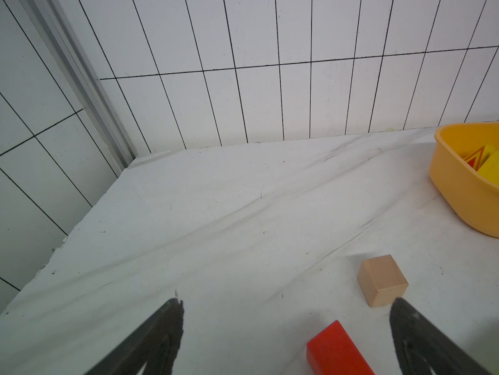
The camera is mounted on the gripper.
For the fingers to point straight at the red block, how much horizontal and vertical travel is needed? -> 3.9 centimetres right, 7.0 centimetres down
How far in front of the end effector tip, along its axis, is the red block? -> Roughly 1.9 centimetres
